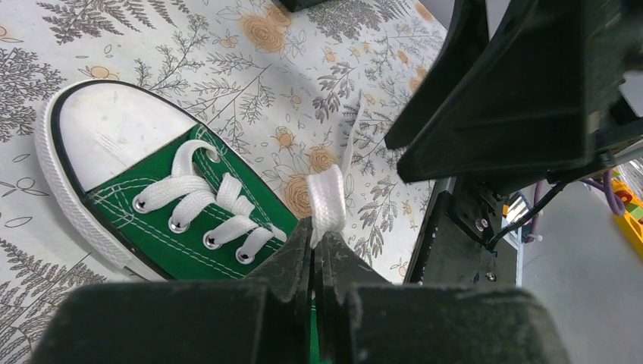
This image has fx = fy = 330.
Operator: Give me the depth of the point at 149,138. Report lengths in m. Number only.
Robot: 0.166
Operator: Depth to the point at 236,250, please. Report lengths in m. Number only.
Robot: 0.156
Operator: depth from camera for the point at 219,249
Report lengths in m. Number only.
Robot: 0.156
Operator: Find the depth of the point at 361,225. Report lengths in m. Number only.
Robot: 0.276
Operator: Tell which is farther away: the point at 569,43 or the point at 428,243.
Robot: point at 428,243
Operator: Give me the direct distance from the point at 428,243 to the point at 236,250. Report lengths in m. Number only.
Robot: 0.208
